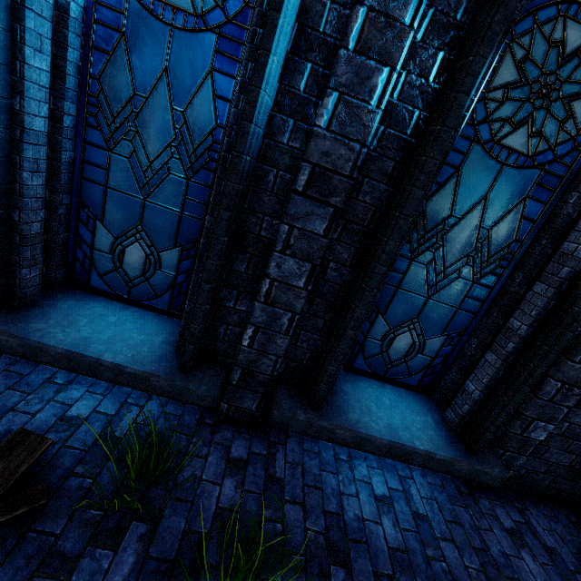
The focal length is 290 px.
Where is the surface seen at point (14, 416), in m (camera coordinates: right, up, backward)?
(-2.30, -1.04, -2.41)

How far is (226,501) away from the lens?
2.37 m

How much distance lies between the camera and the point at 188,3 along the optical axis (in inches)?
87.3

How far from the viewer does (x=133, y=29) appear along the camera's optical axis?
2.28 meters

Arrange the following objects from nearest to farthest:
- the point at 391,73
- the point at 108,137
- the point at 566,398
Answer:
the point at 391,73 → the point at 108,137 → the point at 566,398

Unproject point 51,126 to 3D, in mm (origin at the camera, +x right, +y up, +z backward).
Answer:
(-2001, 1370, -2430)

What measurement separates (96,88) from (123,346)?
221cm

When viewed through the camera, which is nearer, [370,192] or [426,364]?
[370,192]

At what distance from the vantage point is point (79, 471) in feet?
7.26

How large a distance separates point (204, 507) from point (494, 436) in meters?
3.09

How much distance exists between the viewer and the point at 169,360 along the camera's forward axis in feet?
8.85

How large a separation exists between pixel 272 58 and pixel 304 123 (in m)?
0.45

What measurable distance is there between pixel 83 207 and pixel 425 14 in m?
3.16

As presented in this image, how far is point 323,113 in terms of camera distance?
2.06m

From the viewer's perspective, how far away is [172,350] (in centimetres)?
281

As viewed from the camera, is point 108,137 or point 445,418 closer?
point 108,137

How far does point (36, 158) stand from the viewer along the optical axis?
7.49 ft

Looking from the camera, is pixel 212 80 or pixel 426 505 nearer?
pixel 212 80

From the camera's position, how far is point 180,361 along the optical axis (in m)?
2.63

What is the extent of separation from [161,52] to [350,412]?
358 cm

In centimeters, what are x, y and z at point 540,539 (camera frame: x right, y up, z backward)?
(265, -264, -307)

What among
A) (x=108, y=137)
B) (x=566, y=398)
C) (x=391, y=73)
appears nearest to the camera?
(x=391, y=73)

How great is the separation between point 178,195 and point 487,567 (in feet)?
14.5
